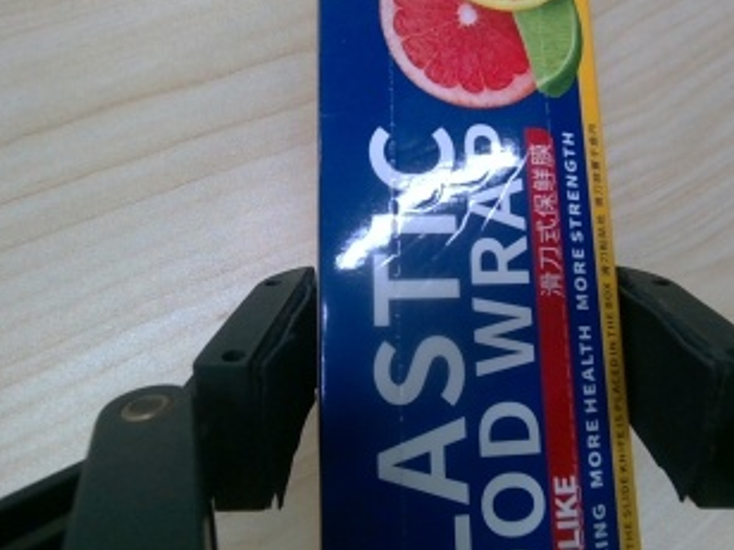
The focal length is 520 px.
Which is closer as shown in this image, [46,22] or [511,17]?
[511,17]

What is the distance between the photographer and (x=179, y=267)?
0.132m

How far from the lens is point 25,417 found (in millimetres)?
125

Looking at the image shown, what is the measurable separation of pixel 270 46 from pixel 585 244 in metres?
0.106

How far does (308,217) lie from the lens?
0.136 meters

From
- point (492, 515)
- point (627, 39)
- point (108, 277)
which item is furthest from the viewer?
point (627, 39)

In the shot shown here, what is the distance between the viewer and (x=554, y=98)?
0.077m

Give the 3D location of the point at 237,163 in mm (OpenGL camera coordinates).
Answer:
(-33, 29, -136)

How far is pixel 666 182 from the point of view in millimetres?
149

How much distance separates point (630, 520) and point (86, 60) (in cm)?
15.4

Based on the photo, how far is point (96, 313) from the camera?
12.9 cm

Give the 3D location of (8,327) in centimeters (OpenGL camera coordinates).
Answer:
(-8.2, -1.2, -12.7)

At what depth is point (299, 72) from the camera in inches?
5.56

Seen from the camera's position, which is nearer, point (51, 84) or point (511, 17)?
point (511, 17)

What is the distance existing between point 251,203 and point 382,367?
0.257ft

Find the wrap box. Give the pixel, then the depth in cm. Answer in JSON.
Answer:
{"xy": [461, 225], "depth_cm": 7.3}

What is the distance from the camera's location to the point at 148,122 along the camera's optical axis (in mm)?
136

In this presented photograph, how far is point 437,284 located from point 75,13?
12.6 centimetres
